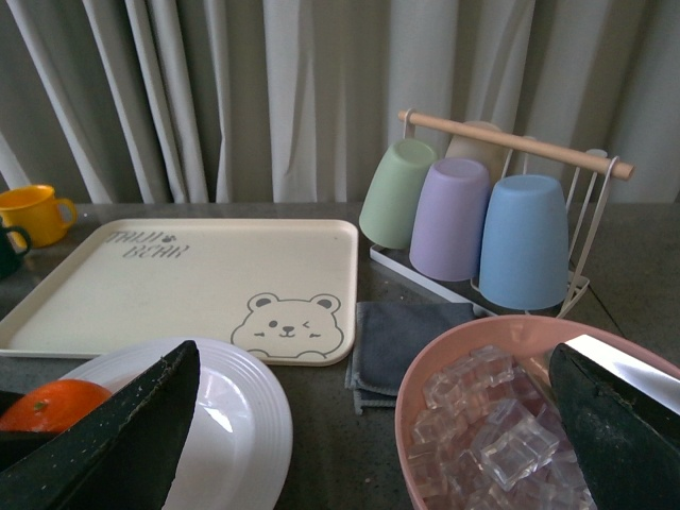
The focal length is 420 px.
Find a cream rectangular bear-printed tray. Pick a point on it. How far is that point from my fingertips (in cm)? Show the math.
Where the fingertips would meet: at (373, 355), depth ≈ 10.0 cm
Cream rectangular bear-printed tray: at (262, 286), depth ≈ 50.3 cm
Forward = object depth - fingertip depth = 50.3 - 10.0 = 40.3 cm
Right of the fingertips ≈ -10.0 cm
Down from the fingertips ≈ 0.9 cm
Distance = √(forward² + right² + down²) = √(40.3² + (-10.0)² + 0.9²) = 41.5 cm
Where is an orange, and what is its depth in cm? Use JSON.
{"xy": [48, 409], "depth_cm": 25.4}
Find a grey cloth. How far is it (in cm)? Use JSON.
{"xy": [393, 329], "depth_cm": 41.8}
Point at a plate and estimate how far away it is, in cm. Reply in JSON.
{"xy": [235, 461], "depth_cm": 31.2}
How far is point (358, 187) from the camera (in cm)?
67.9
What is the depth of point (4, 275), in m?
0.537
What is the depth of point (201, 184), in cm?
68.8
